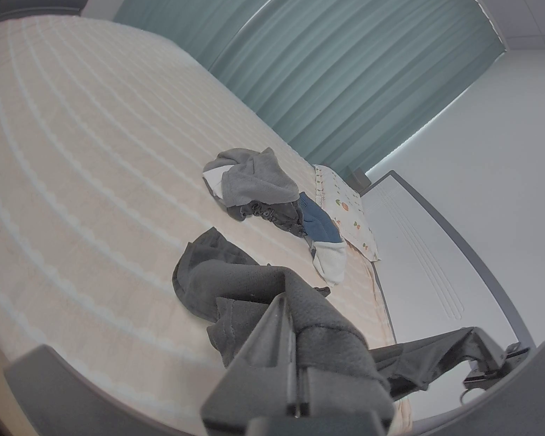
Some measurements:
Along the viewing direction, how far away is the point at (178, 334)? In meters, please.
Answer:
0.218 meters
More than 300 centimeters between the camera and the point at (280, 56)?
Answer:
No
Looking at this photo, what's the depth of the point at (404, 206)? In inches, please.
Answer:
35.3 inches
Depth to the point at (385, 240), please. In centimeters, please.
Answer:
87.2 centimeters
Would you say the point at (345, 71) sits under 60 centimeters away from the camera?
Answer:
No
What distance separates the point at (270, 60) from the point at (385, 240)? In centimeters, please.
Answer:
158.2 centimeters
